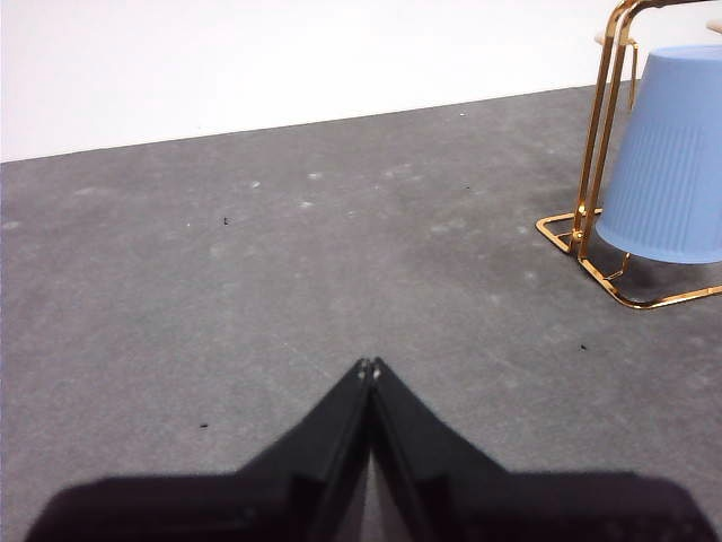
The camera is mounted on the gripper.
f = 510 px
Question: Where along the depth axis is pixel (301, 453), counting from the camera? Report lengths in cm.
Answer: 8.4

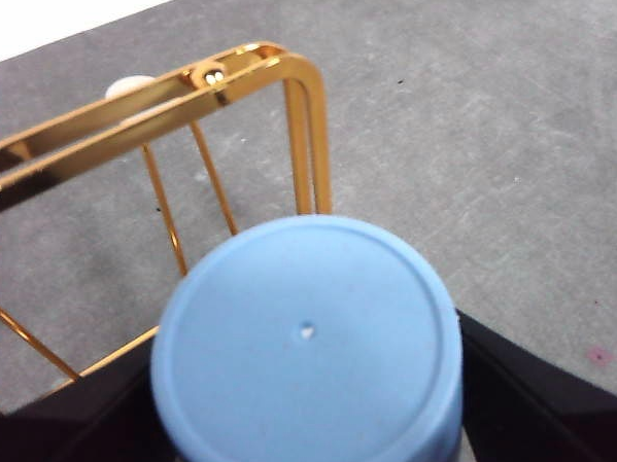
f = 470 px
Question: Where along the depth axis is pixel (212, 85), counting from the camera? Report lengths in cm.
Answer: 10.2

